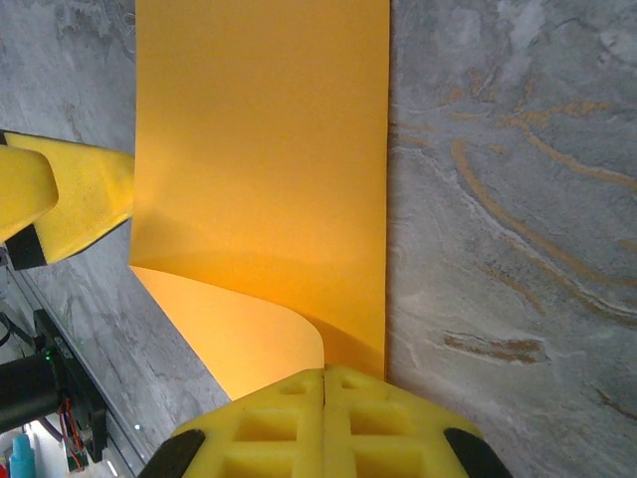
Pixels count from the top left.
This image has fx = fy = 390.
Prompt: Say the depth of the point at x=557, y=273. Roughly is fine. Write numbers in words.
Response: Eight centimetres.

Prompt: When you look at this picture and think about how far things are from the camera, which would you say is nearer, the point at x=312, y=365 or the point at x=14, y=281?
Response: The point at x=312, y=365.

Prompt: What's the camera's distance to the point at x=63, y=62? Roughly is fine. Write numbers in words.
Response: Twenty-eight centimetres.

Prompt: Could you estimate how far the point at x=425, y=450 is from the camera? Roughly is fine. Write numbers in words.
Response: Six centimetres.

